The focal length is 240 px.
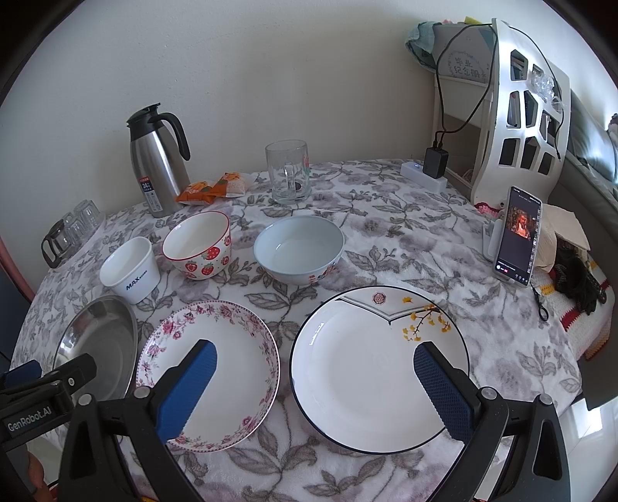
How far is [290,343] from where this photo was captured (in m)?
0.260

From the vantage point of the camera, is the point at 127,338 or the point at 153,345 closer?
the point at 153,345

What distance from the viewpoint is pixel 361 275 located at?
12.58 inches

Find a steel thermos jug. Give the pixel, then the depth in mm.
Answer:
(158, 158), 406 mm

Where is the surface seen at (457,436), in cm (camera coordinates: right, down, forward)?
(5.1, 5.9, 5.7)

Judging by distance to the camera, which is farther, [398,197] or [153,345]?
[398,197]

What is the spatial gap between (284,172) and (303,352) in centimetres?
32.3

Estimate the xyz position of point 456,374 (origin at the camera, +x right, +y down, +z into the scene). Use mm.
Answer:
(54, 39, 72)

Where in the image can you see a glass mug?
(287,171)

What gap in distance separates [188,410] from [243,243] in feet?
1.111

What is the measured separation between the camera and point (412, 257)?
33.7cm

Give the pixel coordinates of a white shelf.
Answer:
(522, 116)

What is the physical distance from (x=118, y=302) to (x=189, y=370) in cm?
32.2

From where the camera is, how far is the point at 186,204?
48.9 cm

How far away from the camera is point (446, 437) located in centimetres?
16.7

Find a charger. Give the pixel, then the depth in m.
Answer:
[434,161], 0.432 m

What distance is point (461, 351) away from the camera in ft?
0.675

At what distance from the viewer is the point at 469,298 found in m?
0.275

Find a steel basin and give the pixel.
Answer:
(97, 343)

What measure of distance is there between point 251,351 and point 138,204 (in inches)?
25.87

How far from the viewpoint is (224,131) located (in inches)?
20.51

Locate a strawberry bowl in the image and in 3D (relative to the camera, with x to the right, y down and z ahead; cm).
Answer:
(198,243), at (-20.1, -5.0, 38.0)
